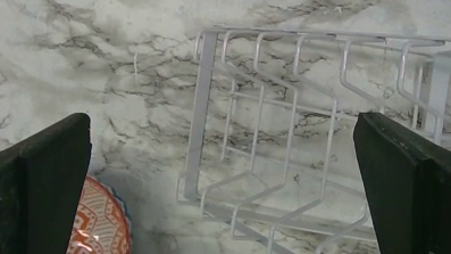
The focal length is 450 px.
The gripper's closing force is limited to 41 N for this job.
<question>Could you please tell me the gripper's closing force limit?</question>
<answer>41 N</answer>
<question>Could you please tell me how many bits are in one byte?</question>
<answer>Eight bits</answer>
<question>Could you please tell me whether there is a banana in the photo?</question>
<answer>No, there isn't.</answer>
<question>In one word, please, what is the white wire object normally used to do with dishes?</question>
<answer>Hold</answer>
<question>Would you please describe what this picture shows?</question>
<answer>A white wire rack and part of a red-and-white patterned round dish sit on a marbled surface, with dark gripper fingers at both sides.</answer>
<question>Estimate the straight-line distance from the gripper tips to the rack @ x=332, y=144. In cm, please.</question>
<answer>The fingertips are 25.6 cm from the rack @ x=332, y=144.</answer>
